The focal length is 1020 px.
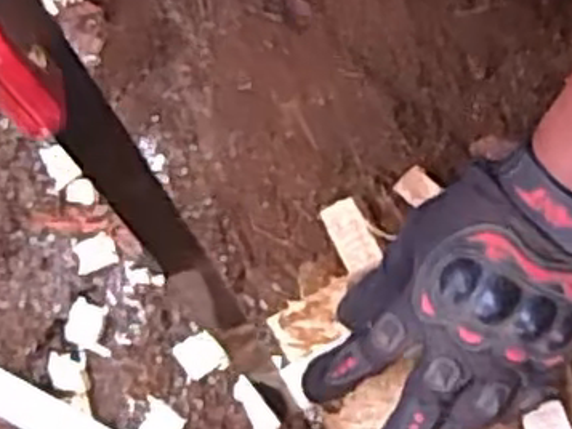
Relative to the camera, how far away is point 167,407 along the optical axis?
2.113ft

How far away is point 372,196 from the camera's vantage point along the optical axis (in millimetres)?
638

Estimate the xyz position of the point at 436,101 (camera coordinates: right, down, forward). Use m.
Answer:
(0.095, -0.071, 0.642)

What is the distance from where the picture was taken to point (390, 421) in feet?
1.806

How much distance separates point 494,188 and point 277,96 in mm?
201

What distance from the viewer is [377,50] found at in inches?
25.69

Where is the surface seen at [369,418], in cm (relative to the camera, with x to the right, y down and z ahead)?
(4.5, 11.0, 56.4)

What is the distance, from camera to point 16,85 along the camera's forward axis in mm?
351

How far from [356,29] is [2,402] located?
1.083 ft

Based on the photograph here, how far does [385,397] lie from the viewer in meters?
0.563

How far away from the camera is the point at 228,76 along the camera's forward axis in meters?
0.662

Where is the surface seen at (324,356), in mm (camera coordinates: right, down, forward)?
(20, 75, 549)

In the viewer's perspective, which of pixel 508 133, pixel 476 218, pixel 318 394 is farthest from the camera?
pixel 508 133

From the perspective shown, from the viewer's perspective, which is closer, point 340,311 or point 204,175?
point 340,311

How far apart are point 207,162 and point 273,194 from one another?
0.048 metres

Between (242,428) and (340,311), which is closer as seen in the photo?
(340,311)

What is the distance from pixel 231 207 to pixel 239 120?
56mm

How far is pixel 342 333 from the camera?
1.860 ft

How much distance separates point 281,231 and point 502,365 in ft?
0.624

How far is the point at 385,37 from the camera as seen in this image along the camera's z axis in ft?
2.140

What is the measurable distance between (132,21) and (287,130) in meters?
0.125

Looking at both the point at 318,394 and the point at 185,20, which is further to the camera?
the point at 185,20

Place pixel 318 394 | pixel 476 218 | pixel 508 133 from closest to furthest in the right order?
pixel 476 218 → pixel 318 394 → pixel 508 133
